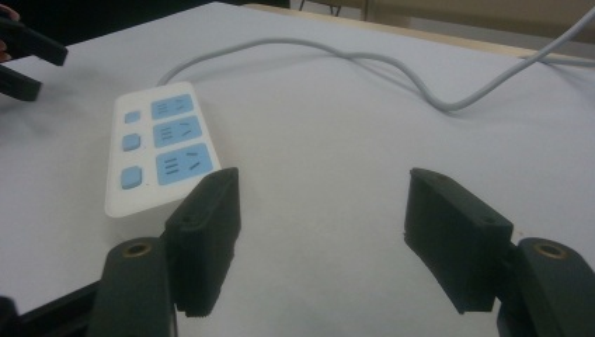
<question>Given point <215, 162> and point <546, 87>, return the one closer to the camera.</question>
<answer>Point <215, 162>.</answer>
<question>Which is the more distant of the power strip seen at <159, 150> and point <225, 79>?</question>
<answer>Point <225, 79>.</answer>
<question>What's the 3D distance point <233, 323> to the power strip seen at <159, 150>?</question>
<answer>5.0 in.</answer>
